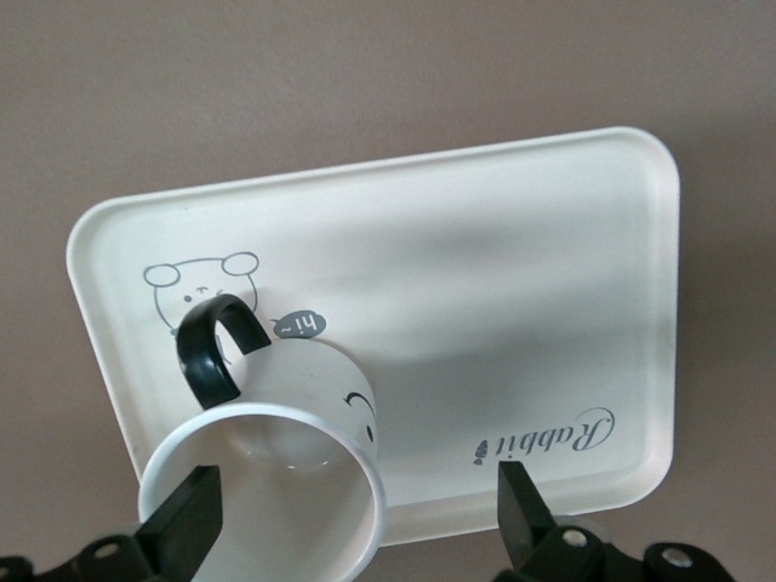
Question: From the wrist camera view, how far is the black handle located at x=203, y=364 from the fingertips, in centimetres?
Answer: 7

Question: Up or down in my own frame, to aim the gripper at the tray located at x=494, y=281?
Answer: up

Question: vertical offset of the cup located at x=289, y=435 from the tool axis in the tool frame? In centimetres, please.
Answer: down by 3

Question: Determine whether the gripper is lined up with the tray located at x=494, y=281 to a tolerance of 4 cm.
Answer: no

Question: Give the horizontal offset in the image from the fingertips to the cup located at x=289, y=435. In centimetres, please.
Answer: left by 5

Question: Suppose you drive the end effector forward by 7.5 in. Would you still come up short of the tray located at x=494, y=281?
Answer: no

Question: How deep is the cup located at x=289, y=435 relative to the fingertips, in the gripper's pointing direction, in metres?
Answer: 0.10

